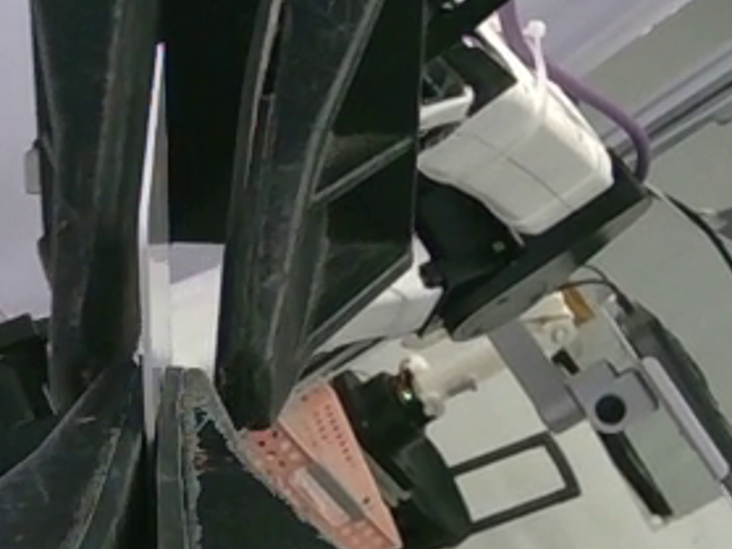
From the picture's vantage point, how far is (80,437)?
109 mm

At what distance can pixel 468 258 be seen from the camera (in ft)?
1.856

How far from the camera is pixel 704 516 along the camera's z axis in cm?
274.3

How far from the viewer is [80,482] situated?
97mm

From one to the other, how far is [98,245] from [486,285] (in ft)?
1.366

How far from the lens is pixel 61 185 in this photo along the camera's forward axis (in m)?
0.166

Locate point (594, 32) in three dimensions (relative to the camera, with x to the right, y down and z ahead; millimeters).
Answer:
(173, -187, 912)

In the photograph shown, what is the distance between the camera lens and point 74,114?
170mm

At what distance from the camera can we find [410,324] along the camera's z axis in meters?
0.570

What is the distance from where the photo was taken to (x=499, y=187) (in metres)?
0.493

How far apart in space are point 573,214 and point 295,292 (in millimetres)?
391

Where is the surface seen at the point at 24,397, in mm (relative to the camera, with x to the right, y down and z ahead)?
(-147, 53, 474)

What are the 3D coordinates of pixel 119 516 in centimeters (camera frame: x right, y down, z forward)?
(-2.1, 2.0, 9.3)

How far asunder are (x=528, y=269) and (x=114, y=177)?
40.5cm

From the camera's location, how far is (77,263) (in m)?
0.161
